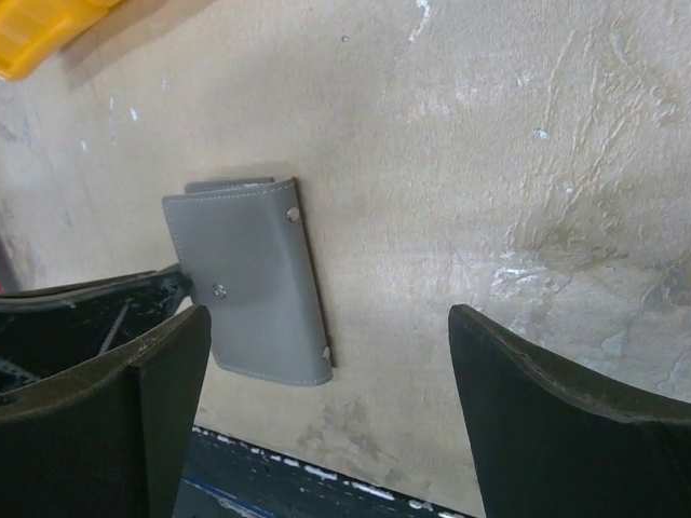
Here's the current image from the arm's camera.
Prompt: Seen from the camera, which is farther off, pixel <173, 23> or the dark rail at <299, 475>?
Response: The dark rail at <299, 475>.

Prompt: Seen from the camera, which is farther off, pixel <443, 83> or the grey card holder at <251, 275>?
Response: The grey card holder at <251, 275>.

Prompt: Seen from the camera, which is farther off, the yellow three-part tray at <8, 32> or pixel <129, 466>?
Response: The yellow three-part tray at <8, 32>.

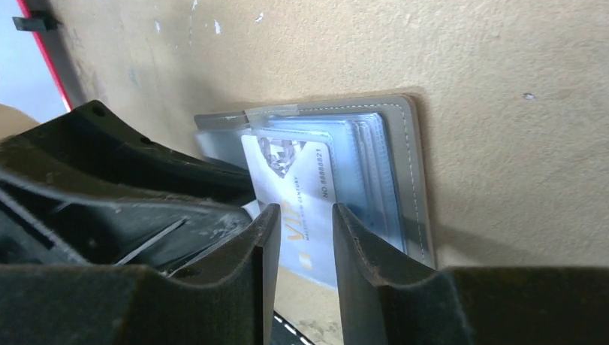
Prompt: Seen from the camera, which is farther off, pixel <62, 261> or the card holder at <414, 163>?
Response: Pixel <62, 261>.

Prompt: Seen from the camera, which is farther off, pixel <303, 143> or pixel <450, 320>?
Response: Pixel <303, 143>.

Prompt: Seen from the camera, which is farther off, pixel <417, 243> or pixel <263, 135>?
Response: Pixel <263, 135>.

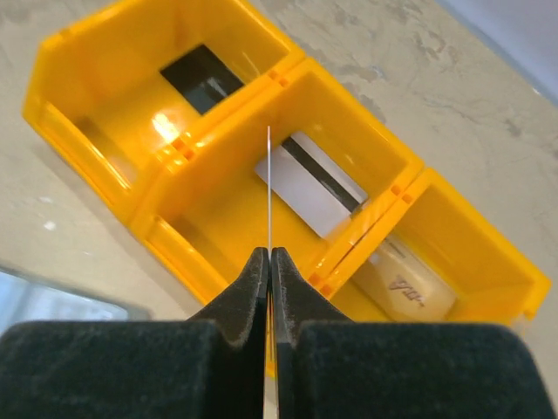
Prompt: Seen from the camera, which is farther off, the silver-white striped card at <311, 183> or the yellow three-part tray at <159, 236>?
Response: The silver-white striped card.

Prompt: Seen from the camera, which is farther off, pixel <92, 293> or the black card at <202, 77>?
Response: The black card at <202, 77>.

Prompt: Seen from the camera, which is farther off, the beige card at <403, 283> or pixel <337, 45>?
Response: Pixel <337, 45>.

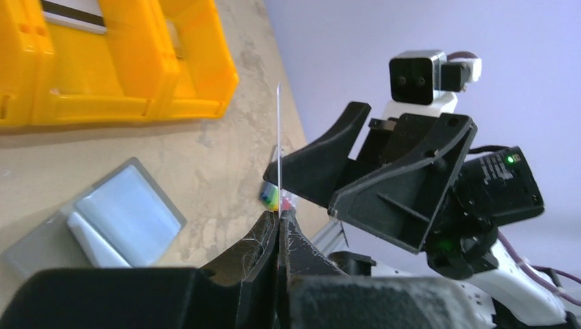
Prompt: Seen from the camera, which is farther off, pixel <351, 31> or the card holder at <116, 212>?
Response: Pixel <351, 31>.

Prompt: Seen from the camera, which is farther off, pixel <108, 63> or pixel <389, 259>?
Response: Pixel <389, 259>.

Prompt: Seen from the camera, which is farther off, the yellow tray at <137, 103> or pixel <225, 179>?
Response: Pixel <225, 179>.

